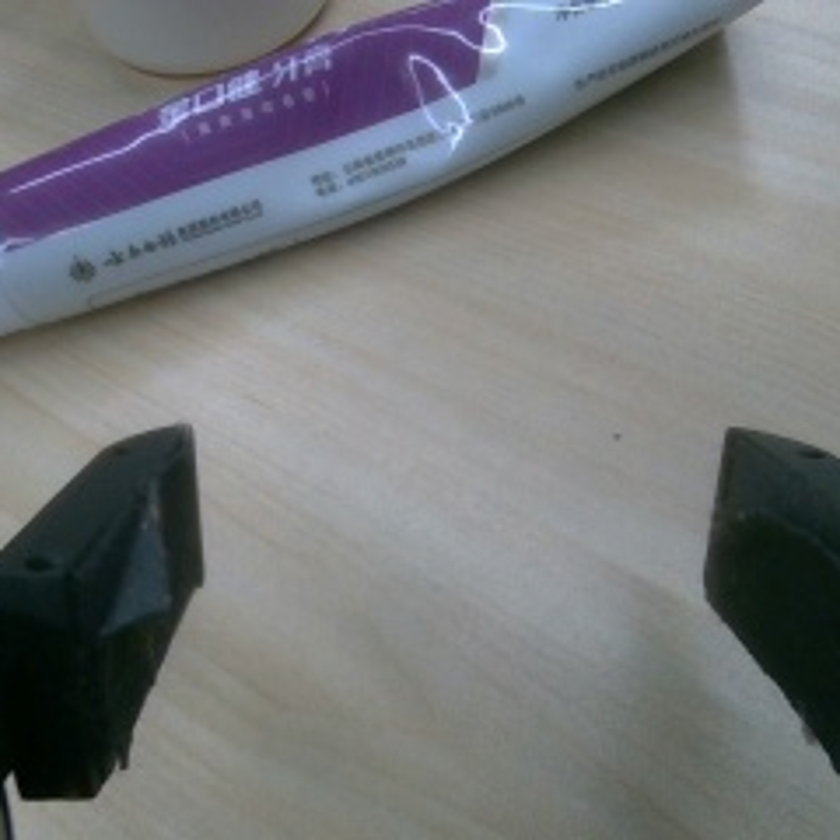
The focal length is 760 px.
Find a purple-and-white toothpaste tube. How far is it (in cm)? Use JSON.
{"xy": [309, 134], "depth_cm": 14.9}
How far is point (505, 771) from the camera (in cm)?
11.1
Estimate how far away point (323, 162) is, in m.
0.15
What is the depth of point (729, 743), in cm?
11.0
